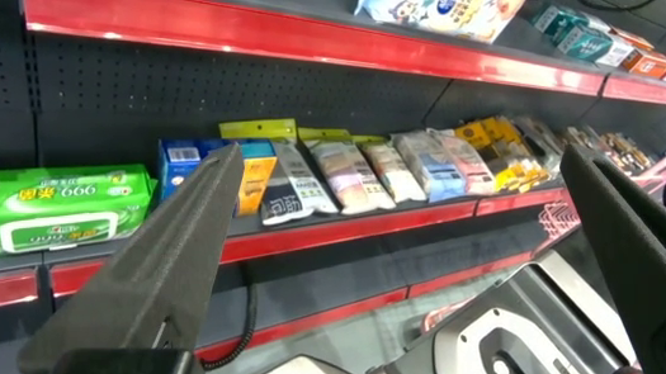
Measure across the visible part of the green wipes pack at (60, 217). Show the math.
Real size ≈ 11.0 cm
Opposite edges: (59, 169), (62, 247)
Apparent size = √((62 - 59)² + (247 - 169)²) = 78 px
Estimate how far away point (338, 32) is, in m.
0.42
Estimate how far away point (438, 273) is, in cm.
143.1
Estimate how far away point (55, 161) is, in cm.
68.5
